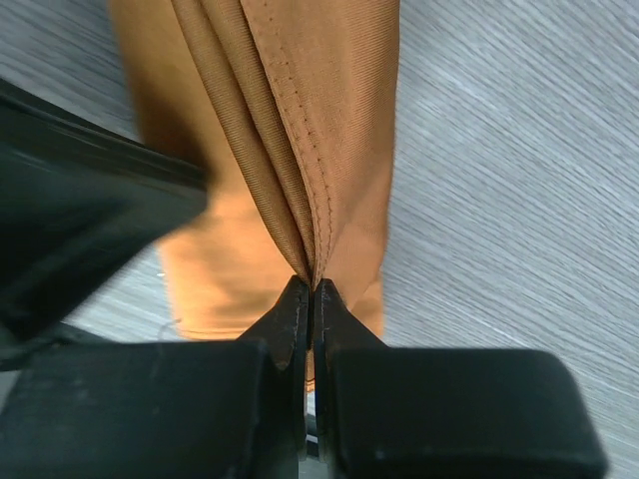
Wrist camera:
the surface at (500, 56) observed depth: 5.4in
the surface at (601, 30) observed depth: 5.2in
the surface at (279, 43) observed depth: 4.3in
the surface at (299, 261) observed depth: 5.0in
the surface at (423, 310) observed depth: 7.9in
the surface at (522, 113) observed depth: 5.8in
